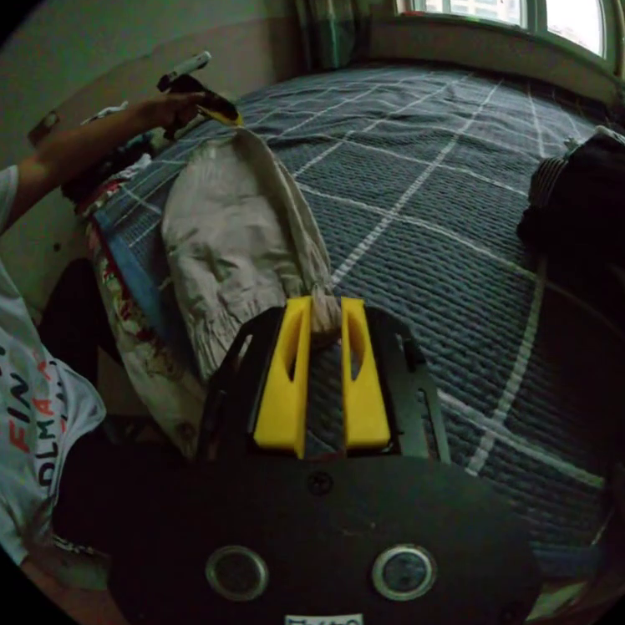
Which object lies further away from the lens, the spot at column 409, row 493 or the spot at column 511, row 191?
spot at column 511, row 191
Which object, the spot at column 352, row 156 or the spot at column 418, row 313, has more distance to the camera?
spot at column 352, row 156
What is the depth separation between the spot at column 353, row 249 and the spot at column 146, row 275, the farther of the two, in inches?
2.1
